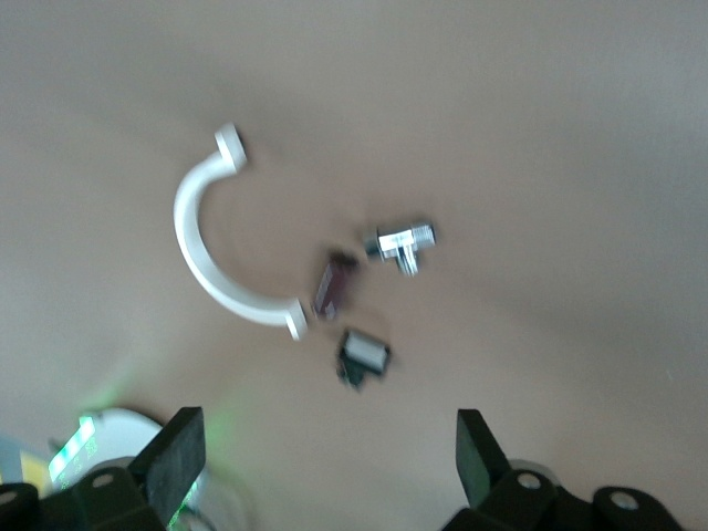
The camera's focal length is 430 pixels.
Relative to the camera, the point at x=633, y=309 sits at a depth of 35.5 cm.
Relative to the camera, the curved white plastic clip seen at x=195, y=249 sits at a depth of 41.5 cm.
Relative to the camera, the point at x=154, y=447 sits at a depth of 12.0 cm.
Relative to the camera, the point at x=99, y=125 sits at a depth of 38.5 cm.
